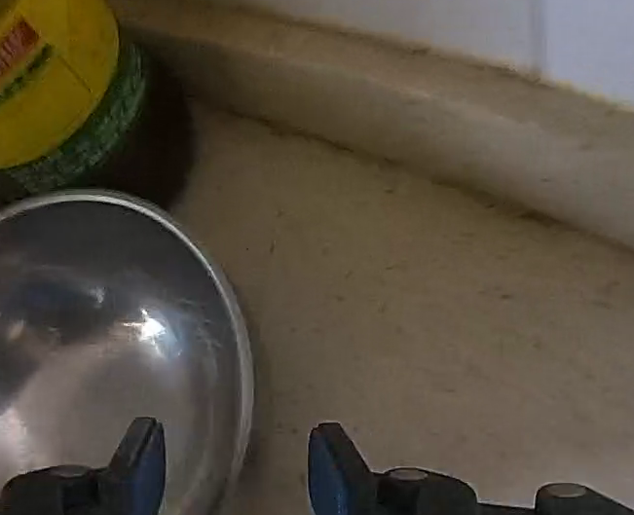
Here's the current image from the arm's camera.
Seen from the camera, the surface at (x=114, y=173) lies at a depth of 8.6 inches.
The 3D distance between the surface at (x=240, y=155) and the surface at (x=370, y=381) comes to 3.7 inches.
Measured from the camera, the closer of the surface at (x=240, y=155) and the surface at (x=370, y=381) is the surface at (x=370, y=381).
The range from the camera to the surface at (x=93, y=388) is 7.4 inches.
Seen from the camera, the surface at (x=484, y=248) lies at a depth of 8.5 inches.
The real-world distance between the surface at (x=484, y=248) and the surface at (x=93, y=388) is approximately 4.7 inches.
Relative to the camera, the surface at (x=146, y=333) sits at a depth of 7.3 inches.
